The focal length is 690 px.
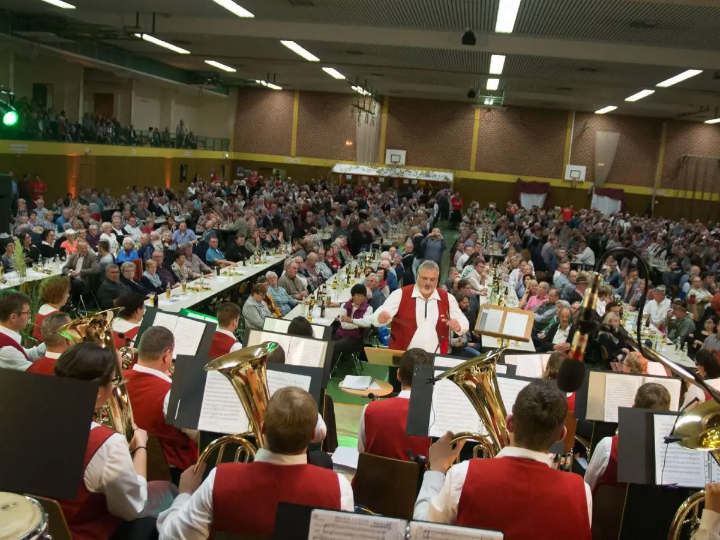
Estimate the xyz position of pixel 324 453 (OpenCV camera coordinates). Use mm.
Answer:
(-232, 1201, 4536)

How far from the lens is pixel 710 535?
296cm

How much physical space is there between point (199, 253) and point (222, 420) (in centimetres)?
1039

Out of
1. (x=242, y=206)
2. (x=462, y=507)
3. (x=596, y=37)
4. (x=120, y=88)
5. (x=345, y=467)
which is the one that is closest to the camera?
(x=462, y=507)

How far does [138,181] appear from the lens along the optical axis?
28786 millimetres

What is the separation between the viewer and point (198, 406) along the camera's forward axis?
4245mm

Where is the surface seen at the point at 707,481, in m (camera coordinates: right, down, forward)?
(1.99, 1.21, 3.84)

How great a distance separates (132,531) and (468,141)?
3255 centimetres

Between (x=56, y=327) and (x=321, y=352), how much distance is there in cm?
203

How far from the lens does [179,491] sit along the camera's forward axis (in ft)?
11.6

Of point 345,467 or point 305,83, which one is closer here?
point 345,467

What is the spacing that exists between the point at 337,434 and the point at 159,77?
23177mm

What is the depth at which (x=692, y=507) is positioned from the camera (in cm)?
357

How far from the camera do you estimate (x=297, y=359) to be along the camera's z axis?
5533 mm

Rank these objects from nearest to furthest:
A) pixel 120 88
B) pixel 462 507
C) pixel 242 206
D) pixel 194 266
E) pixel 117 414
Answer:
1. pixel 462 507
2. pixel 117 414
3. pixel 194 266
4. pixel 242 206
5. pixel 120 88

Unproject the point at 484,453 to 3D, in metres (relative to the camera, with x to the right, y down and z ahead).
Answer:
(0.82, 1.22, 4.52)

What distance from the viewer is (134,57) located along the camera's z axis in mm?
25418

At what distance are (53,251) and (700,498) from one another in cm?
1228

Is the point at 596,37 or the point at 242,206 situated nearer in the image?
the point at 596,37

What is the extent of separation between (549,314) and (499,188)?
2467cm

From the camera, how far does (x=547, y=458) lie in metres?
3.06

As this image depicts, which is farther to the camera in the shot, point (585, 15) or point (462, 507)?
point (585, 15)

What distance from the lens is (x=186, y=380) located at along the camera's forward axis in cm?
424
